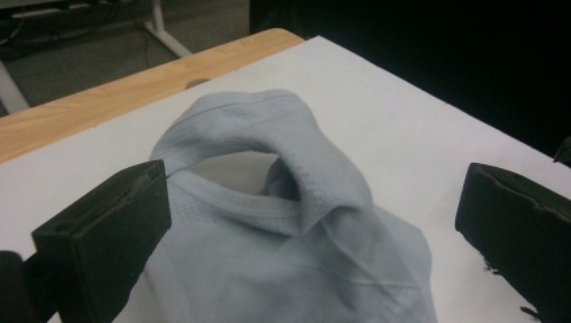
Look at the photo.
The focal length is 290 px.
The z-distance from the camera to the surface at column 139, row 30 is 64 inches.
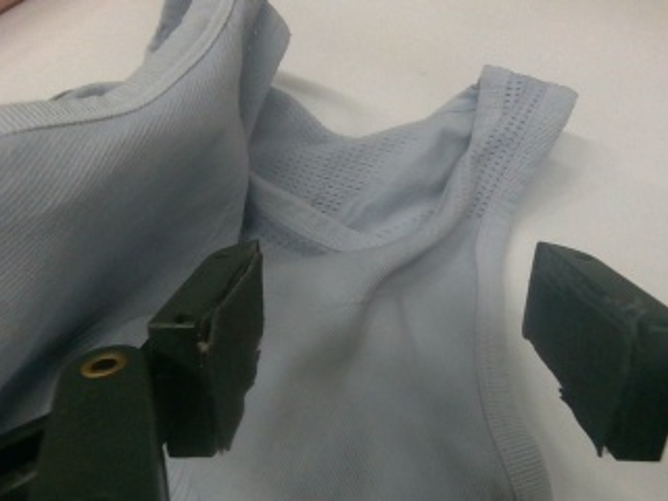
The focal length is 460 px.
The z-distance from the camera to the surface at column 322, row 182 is 8 inches.
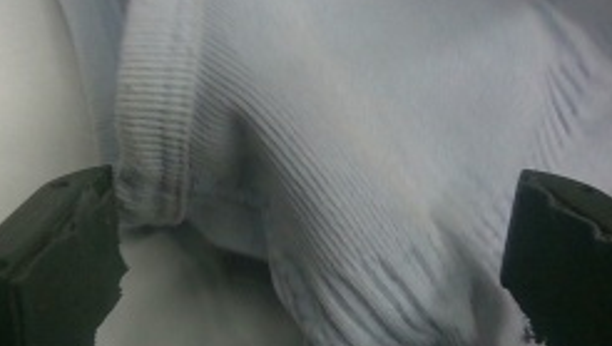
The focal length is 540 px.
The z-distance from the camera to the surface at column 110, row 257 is 3 inches.
